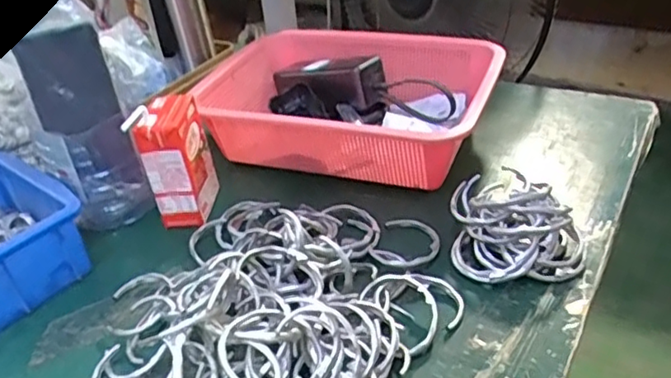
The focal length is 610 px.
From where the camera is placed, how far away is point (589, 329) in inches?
49.68

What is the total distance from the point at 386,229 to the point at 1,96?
0.433 m

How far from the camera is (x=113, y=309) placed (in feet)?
1.604

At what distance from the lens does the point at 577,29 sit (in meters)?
1.812

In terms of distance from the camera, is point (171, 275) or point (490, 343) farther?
point (171, 275)

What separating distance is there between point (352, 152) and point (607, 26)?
1569 mm

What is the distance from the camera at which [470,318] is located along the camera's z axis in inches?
17.45

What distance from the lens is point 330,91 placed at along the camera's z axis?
25.65 inches

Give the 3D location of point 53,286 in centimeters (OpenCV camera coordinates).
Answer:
(-23.5, 8.2, 50.6)

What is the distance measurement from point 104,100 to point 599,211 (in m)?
0.454

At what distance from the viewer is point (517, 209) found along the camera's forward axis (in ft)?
1.545

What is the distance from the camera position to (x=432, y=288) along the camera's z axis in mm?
470

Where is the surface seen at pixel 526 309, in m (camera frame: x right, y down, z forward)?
(0.141, 0.088, 0.447)

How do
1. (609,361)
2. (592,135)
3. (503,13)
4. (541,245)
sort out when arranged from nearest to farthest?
(541,245), (592,135), (503,13), (609,361)

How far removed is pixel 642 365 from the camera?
1.243 metres

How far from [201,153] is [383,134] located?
17.9 cm

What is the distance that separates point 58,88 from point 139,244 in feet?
0.520

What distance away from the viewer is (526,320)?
17.19 inches

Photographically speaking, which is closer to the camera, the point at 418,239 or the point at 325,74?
the point at 418,239

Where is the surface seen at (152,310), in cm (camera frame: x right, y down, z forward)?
(-14.3, 9.5, 47.1)

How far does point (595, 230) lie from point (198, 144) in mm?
359

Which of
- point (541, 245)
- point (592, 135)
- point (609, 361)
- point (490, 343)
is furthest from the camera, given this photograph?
point (609, 361)

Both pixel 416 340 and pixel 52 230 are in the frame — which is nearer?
pixel 416 340
